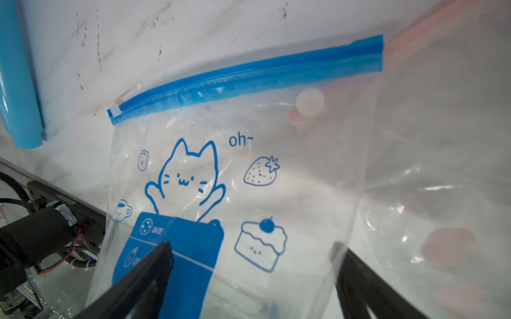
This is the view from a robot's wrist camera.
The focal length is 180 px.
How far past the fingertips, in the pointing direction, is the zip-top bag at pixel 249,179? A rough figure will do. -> 2 in
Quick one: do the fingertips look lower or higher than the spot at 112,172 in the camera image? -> lower
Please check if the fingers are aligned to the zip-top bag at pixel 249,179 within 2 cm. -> yes
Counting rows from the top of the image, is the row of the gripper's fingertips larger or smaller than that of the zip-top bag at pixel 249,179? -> larger
